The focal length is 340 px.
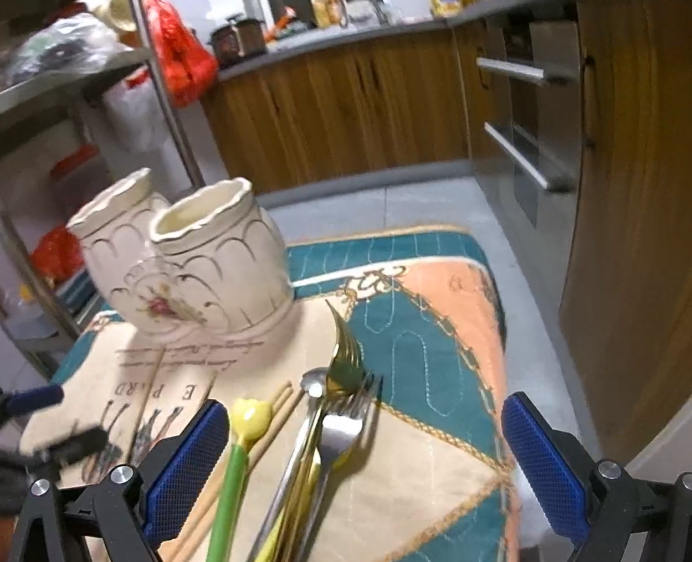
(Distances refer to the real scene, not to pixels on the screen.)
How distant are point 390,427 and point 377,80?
58.40 inches

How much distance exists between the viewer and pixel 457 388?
0.168 meters

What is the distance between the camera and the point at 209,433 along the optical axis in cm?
9.0

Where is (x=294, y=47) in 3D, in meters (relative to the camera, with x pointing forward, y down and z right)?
(1.224, -1.019, -0.238)

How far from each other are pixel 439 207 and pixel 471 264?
3.919 feet

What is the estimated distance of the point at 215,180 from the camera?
155.2 cm

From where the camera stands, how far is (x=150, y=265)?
21.6 centimetres

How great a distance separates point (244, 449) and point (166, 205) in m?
0.194

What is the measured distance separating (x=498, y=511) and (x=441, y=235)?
222 mm

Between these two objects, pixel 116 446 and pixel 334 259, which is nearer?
pixel 116 446

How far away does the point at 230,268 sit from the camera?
0.672 ft

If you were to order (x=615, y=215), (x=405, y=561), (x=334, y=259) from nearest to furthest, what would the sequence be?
(x=405, y=561)
(x=334, y=259)
(x=615, y=215)

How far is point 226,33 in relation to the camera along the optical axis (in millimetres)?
1263

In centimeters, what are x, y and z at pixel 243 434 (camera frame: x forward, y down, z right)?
(17.0, 8.4, -5.8)

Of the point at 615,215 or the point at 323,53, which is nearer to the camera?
the point at 615,215

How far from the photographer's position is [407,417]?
164 millimetres

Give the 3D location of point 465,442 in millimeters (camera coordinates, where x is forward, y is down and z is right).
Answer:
(143, 77, 57)

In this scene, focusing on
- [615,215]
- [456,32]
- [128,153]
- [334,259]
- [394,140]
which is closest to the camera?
[334,259]

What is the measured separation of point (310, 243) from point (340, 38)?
4.304 ft

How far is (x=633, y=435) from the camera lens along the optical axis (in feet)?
1.024

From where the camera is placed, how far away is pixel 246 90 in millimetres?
1361

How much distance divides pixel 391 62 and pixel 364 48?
13.1cm

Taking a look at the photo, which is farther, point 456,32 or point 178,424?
point 456,32
